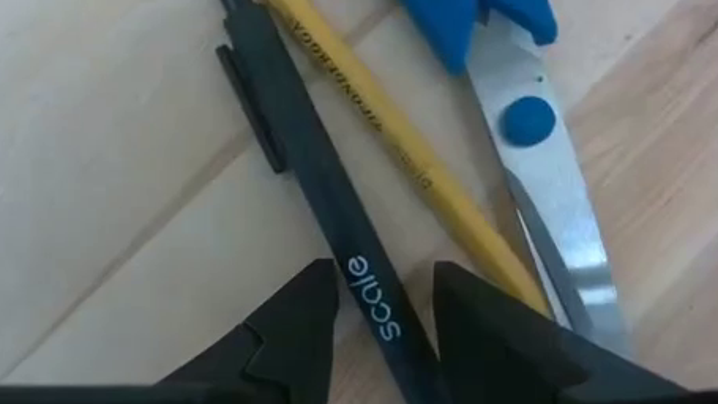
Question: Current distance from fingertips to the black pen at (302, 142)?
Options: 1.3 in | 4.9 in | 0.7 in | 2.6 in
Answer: 1.3 in

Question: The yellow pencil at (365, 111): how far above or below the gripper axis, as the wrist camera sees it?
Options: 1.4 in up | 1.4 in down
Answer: 1.4 in up

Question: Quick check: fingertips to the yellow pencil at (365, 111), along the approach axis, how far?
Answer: 0.4 in

